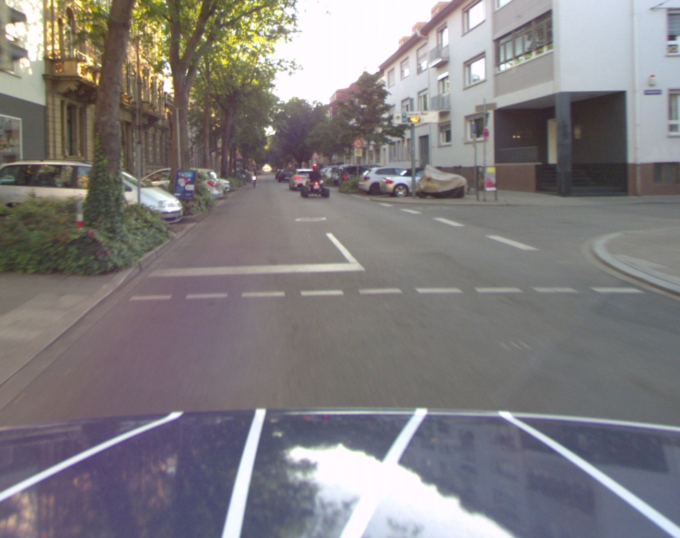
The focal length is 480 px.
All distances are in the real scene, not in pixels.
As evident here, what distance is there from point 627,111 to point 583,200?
148 inches

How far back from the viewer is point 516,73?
22035mm

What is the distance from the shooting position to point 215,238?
10.9m

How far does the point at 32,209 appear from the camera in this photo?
9.04 meters

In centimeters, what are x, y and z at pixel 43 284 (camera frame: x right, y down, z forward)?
(-408, 25, 611)

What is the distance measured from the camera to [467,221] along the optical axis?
14.5 metres

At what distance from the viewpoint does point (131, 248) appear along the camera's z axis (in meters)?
7.50

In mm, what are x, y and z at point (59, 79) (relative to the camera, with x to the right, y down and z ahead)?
(-10978, -7236, 16062)

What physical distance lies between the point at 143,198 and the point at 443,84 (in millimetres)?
25187

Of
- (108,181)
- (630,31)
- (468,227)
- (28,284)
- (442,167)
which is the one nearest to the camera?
(28,284)

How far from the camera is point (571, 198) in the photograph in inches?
777

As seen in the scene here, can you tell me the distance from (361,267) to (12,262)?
5.35m

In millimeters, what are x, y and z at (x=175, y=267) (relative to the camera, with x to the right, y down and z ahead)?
(-2814, -7, 7833)

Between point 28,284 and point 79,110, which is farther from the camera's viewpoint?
point 79,110

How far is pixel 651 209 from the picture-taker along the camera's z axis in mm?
18879

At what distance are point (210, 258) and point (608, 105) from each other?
61.5 feet

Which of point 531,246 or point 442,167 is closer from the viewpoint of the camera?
point 531,246

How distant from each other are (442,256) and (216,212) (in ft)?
33.0

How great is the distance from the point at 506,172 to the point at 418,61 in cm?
1529

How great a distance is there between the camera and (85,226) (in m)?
7.16

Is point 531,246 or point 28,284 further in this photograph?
point 531,246

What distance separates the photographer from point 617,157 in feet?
66.7

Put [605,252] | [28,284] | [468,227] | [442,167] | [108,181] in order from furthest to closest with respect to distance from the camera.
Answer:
[442,167]
[468,227]
[605,252]
[108,181]
[28,284]
